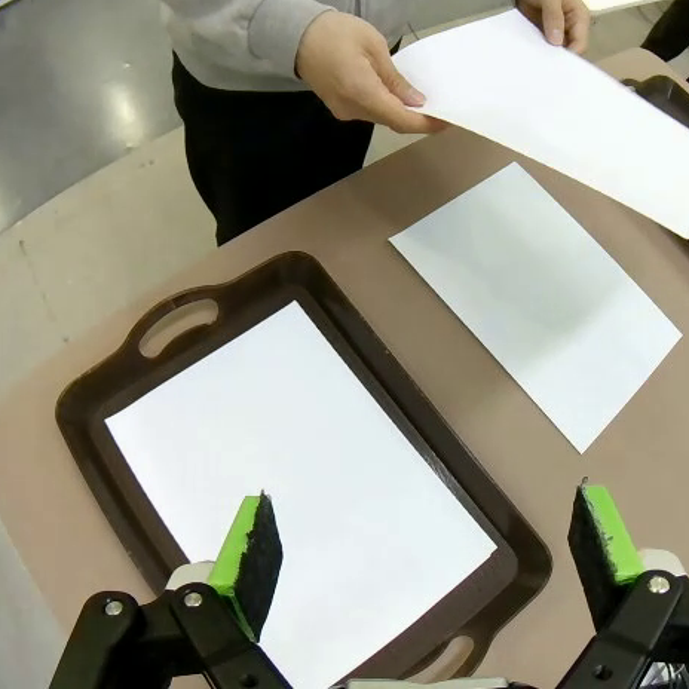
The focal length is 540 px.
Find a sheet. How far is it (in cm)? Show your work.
Location: (548, 302)
Opposite edges: (455, 199), (631, 394)
Span in the image = √((631 - 455)² + (394 - 199)²) = 263 px
True span ≈ 29.3 cm
Distance from the camera = focal length · true span / span in the image = 540 · 29.3 / 263 = 60.2 cm
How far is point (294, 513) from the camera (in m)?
0.430
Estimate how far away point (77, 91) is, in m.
1.647
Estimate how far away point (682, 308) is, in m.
0.606
